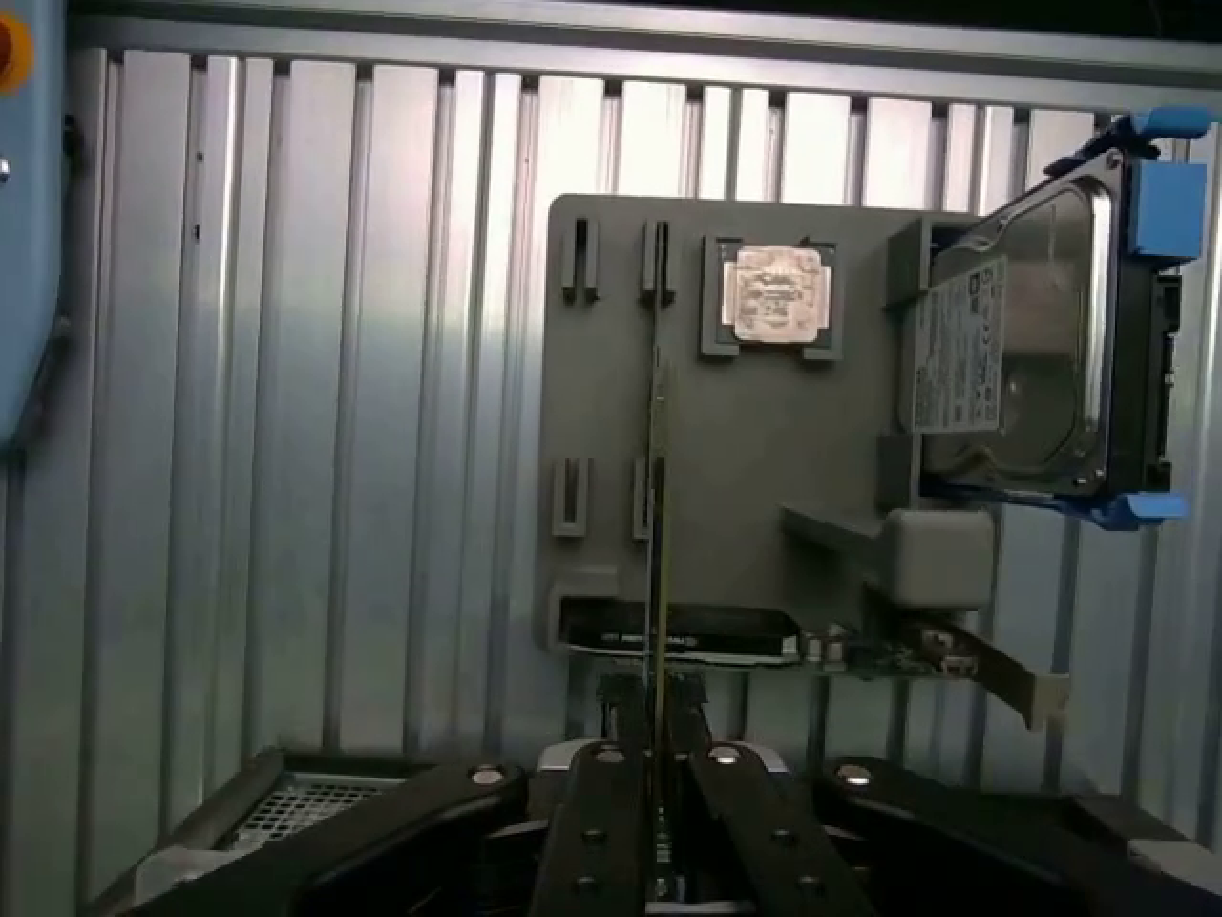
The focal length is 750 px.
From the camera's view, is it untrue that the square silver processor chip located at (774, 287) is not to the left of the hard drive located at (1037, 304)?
Yes

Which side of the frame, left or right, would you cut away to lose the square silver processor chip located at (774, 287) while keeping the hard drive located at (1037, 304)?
Left

